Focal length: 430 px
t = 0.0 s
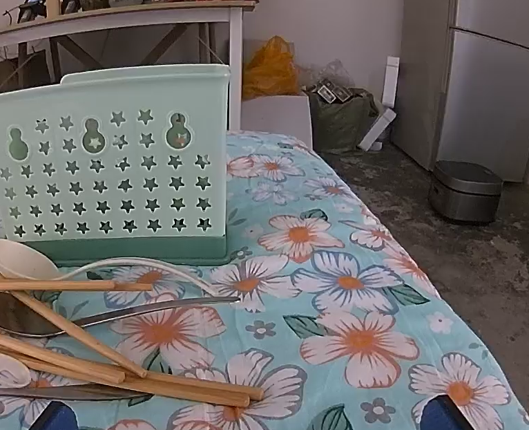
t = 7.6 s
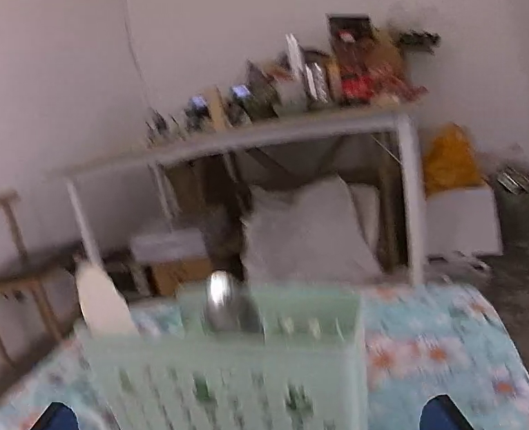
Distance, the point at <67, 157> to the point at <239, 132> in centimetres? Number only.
133.3
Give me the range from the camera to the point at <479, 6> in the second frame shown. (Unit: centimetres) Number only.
181.5
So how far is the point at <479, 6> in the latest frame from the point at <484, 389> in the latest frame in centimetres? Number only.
216.6
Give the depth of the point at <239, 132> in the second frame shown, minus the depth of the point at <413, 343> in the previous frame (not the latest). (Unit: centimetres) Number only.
86.9
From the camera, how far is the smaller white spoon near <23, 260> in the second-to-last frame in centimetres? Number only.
28.0
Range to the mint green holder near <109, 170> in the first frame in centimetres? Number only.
28.1
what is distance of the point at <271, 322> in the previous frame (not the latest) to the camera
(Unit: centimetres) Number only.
25.4
